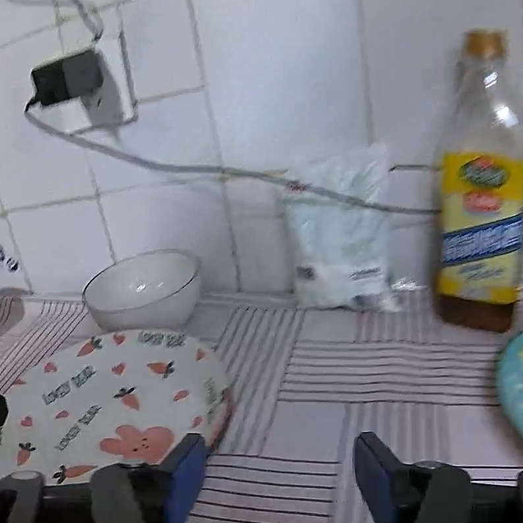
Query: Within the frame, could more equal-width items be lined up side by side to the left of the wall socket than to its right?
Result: No.
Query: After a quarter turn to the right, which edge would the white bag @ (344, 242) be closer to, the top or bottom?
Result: Bottom.
